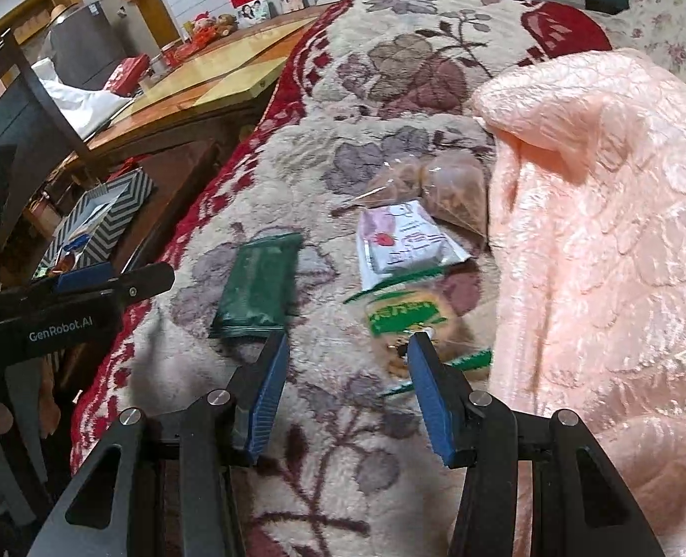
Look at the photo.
How far away from the viewer does point (290,461) sit?
a. 9 centimeters b. 29 centimeters c. 16 centimeters d. 5 centimeters
Answer: c
I need the depth offset of point (477,48) relative to point (104,301), please.
a. 8 centimeters b. 17 centimeters
Answer: b
between point (250,268) and point (467,83) which is further from camera
a. point (250,268) b. point (467,83)
Answer: b
Need depth of point (345,68) from the camera.
a. 35 centimeters b. 18 centimeters c. 69 centimeters
Answer: a
What is the distance between the camera and point (362,249)?
a. 12 centimeters b. 20 centimeters
Answer: b
